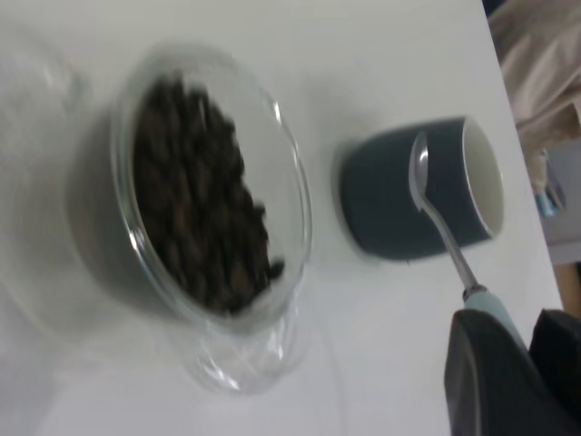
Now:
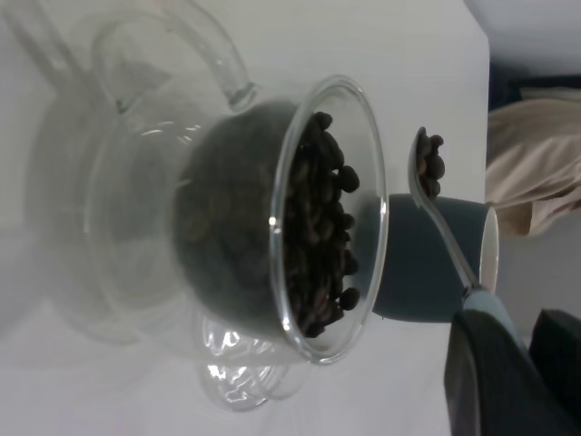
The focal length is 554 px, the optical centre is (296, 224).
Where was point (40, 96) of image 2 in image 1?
out of view
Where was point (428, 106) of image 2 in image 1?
[406, 35]
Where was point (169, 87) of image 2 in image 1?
[75, 103]
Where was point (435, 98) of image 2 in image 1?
[413, 25]
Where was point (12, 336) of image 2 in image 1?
out of view
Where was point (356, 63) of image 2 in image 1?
[297, 18]
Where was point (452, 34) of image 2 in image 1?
out of view
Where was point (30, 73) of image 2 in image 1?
out of view
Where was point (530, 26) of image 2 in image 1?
out of view
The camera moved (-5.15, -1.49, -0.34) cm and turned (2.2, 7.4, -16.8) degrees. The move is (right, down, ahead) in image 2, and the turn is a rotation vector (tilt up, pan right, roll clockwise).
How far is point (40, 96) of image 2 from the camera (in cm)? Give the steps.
Match in image 1: out of view, so can't triangulate
Depth ≈ 17.3 cm
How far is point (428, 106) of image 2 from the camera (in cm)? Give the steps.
Match in image 1: (406, 35)
Lens distortion: small
With the camera's turn undone = (406, 35) rotated by (-2.2, -7.4, 16.8) degrees = (378, 90)
Disparity in x = 378 - 428 = -50 px
Pixels from centre = 378 - 296 = 82 px
Depth = (focal length × move right - pixels from centre × move ahead) / disparity = (554 × (-5.15) - 82 × (-0.34)) / (-50) = (-2853.1 - (-27.88)) / (-50) = -2825.22 / (-50) = 56.5 cm
